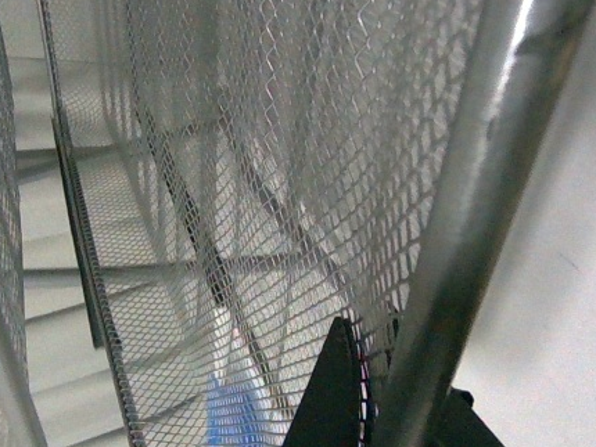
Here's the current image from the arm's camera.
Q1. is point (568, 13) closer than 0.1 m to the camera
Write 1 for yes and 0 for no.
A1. 1

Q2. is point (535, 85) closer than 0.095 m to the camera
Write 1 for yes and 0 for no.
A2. 1

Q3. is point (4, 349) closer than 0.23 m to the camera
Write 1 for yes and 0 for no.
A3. 1

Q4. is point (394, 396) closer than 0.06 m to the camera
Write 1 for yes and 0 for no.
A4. 0

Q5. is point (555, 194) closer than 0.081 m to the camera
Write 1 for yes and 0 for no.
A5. 0

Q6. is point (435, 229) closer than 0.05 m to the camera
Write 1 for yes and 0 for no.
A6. 0

